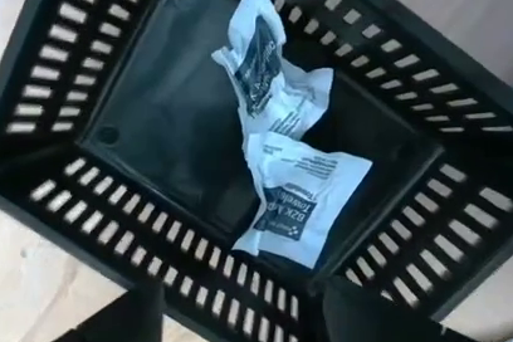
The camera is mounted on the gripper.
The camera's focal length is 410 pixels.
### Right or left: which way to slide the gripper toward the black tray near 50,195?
Left.

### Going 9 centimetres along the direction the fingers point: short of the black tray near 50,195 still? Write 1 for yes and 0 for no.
0

